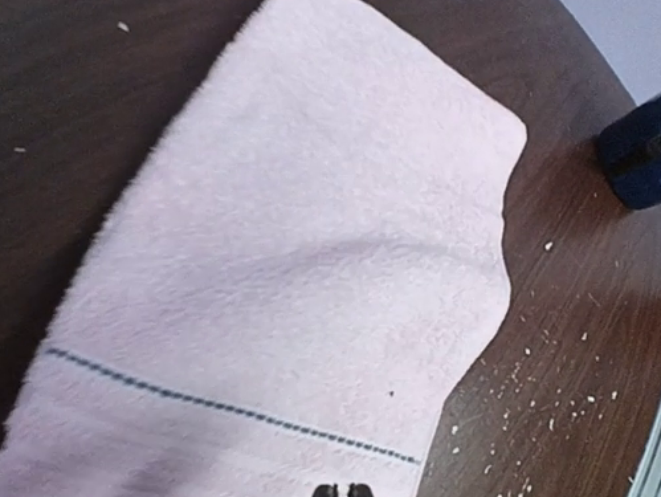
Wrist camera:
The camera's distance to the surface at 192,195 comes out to 15 centimeters.
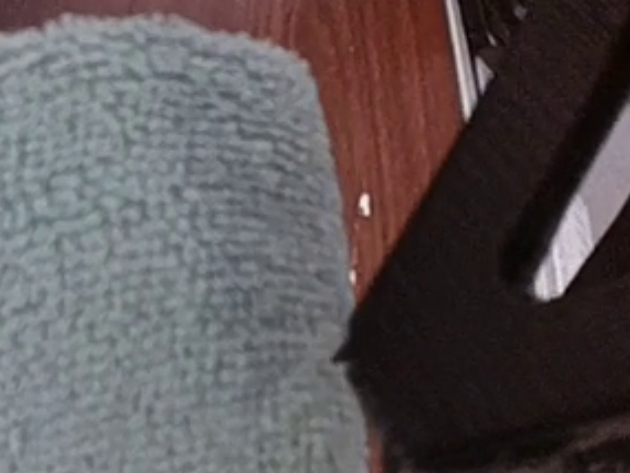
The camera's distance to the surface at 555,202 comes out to 6 centimeters.
